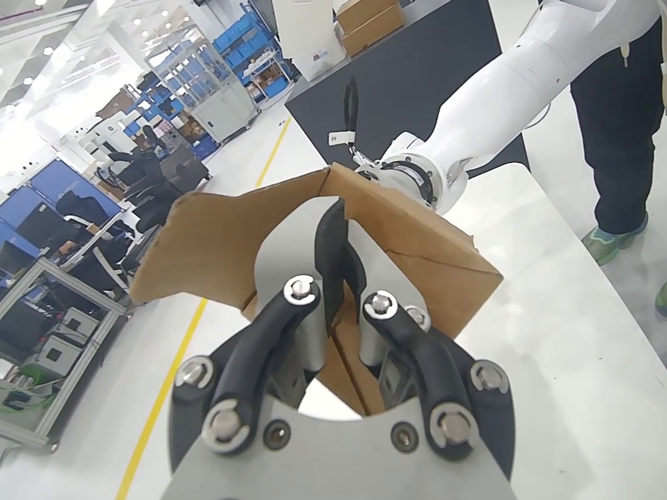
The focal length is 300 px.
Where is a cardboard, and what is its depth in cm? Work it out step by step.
Position in the image: (383, 24)
Edge pixels: (344, 47), (402, 12)
Size in the image = sqrt((402 - 344)**2 + (47 - 12)**2) = 68 px
Actual size ~ 21.5 cm
Distance from the camera = focal length * actual size / size in the image = 300 * 21.5 / 68 = 94.9 cm
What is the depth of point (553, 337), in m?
0.37
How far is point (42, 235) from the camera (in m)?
2.40
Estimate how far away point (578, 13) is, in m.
0.31
